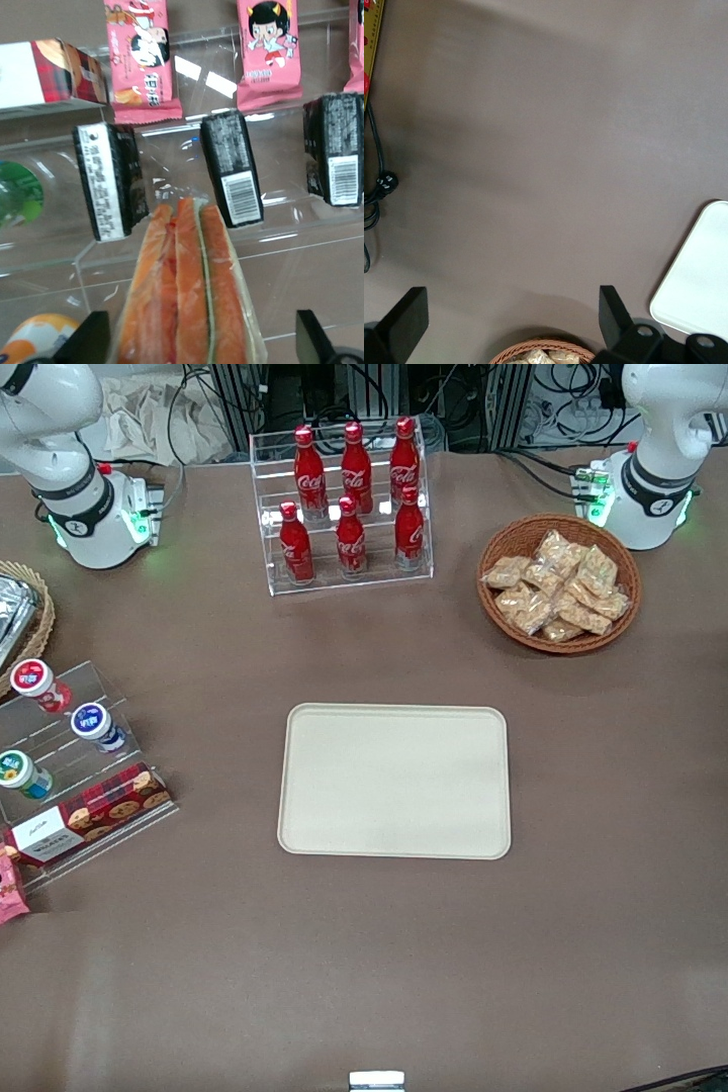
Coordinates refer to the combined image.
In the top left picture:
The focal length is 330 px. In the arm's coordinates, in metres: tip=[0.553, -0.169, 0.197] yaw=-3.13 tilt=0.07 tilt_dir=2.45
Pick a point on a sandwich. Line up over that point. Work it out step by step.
Sandwich: at (184, 304)
Going straight down, the gripper lands at: (205, 314)
Error right in the picture: about -0.009 m
Error up in the picture: about 0.014 m
Picture right, in the arm's axes = (cos(yaw), sin(yaw)) = (cos(-3.13), sin(-3.13)) = (-1.000, -0.012)
Picture up, in the arm's axes = (-sin(yaw), cos(yaw)) = (0.012, -1.000)
Move = error right * picture right + error up * picture up = -0.009 * (-1.000, -0.012) + 0.014 * (0.012, -1.000) = (0.009, -0.014) m
New position = tip + move = (0.553, -0.169) + (0.009, -0.014) = (0.562, -0.183) m
Length of the move = sqrt(0.009^2 + (-0.014)^2) = 0.017 m
Lined up before moving (within 0.02 m)? 0.017 < 0.02, so yes
